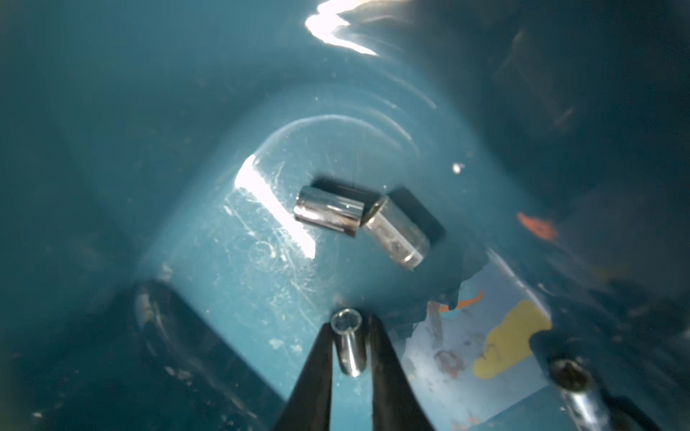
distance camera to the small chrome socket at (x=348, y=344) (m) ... 0.09
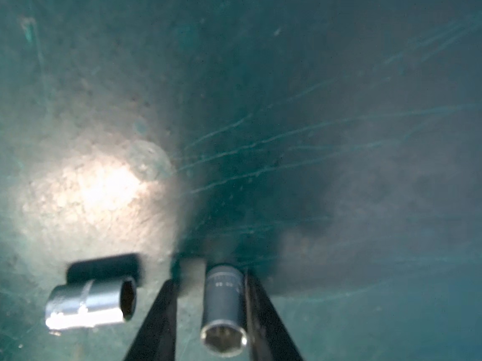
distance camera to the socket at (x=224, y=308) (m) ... 0.08
